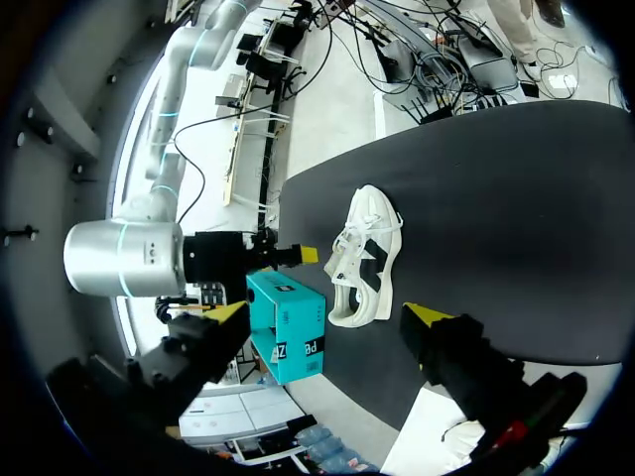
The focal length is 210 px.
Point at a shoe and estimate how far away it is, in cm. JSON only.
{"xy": [375, 213], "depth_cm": 38.2}
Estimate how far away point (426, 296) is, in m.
0.33
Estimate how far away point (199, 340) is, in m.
0.06
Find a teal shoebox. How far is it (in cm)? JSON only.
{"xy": [285, 309], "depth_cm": 51.9}
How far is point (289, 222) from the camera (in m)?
0.83
